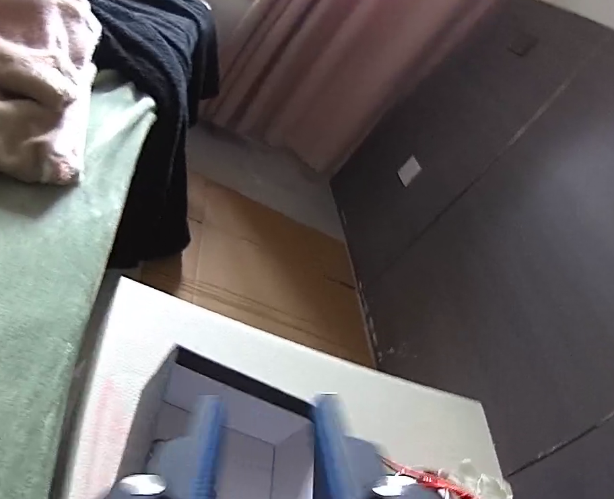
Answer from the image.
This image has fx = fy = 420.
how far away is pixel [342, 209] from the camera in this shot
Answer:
165.8 centimetres.
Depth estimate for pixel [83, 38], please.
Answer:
37.0 centimetres.
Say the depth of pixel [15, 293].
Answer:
21.6 centimetres.
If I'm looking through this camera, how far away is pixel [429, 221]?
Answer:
120.1 centimetres.
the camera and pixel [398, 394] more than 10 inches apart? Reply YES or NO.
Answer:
YES.
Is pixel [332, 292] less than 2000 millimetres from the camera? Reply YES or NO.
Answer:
YES.
